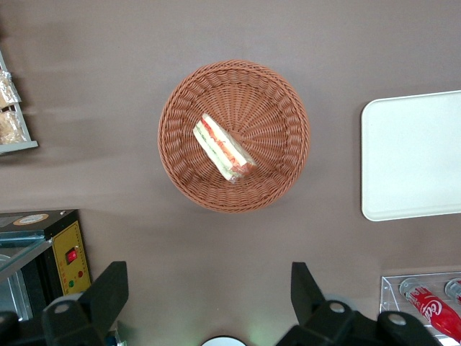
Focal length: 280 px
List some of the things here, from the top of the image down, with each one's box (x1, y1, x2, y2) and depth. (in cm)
1. white metal rack: [0, 51, 38, 155]; 54.0 cm
2. round wicker basket: [158, 60, 310, 213]; 56.4 cm
3. white rectangular tray: [362, 91, 461, 221]; 59.1 cm
4. wrapped bread: [0, 111, 27, 144]; 56.2 cm
5. wrapped sandwich: [193, 114, 256, 182]; 48.7 cm
6. clear plastic bin: [380, 272, 461, 346]; 67.6 cm
7. red soda bottle: [399, 278, 461, 342]; 56.9 cm

